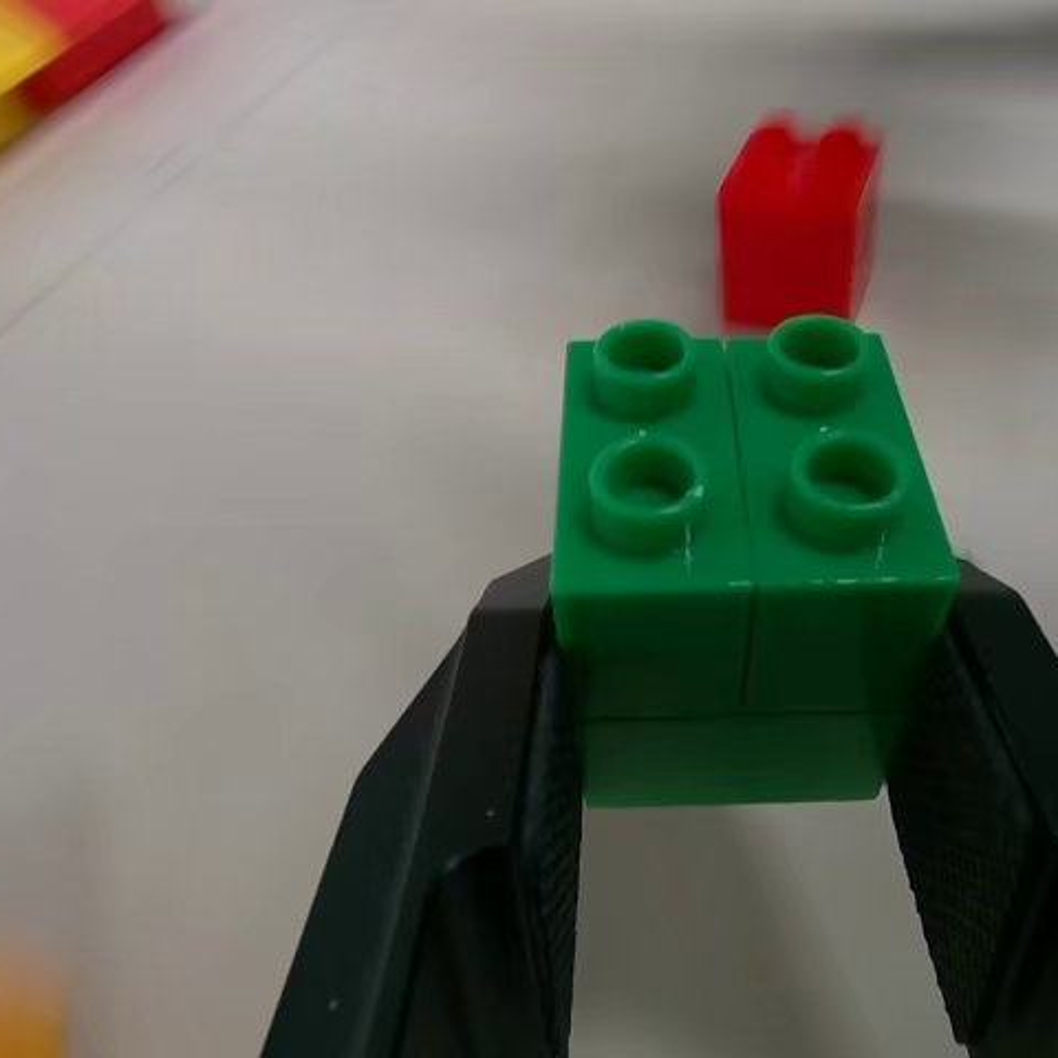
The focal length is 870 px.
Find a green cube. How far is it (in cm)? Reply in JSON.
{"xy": [651, 567], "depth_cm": 7.1}
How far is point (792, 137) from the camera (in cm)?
20.1
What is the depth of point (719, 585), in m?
0.070
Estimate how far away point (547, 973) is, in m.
0.066
